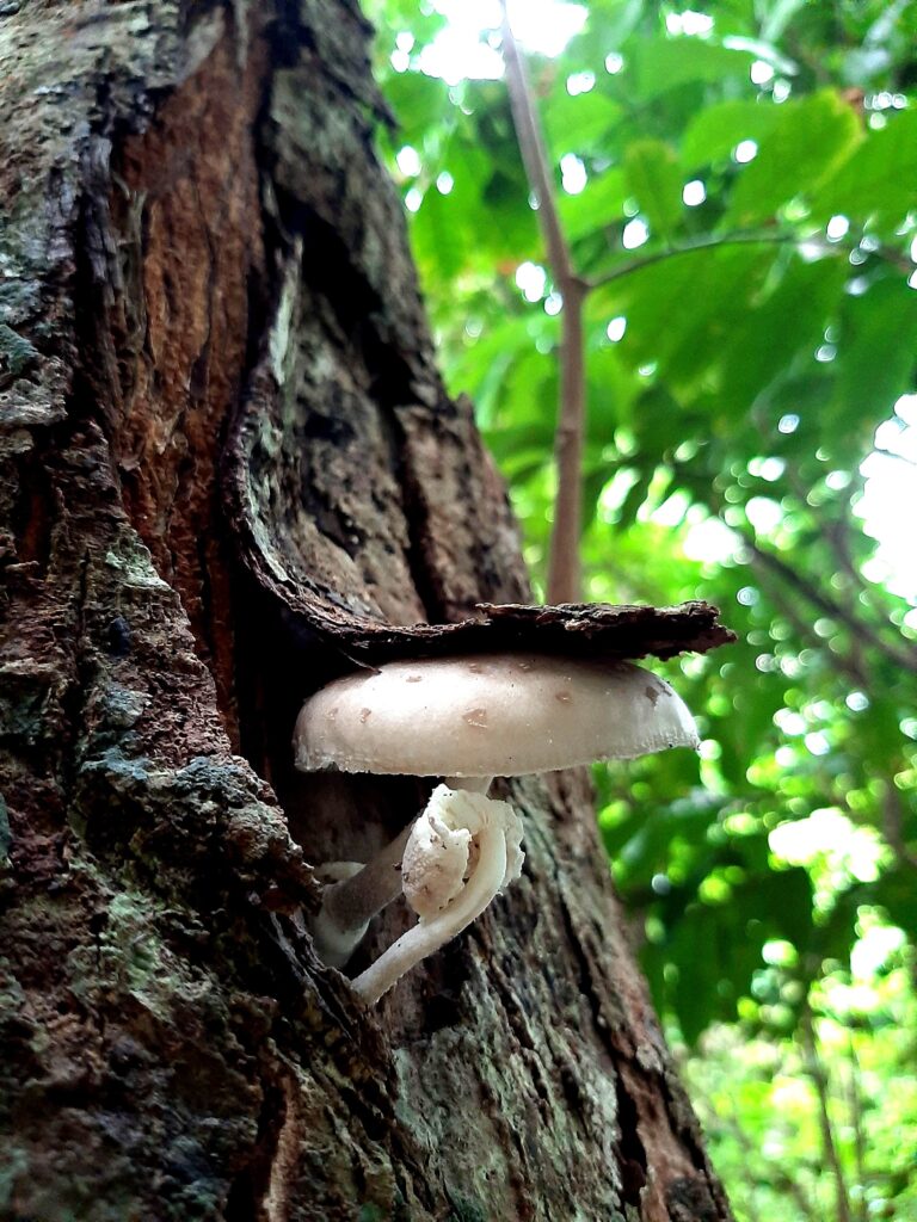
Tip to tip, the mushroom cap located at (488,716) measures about 82 millimeters.
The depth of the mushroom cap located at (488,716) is 242 millimeters.
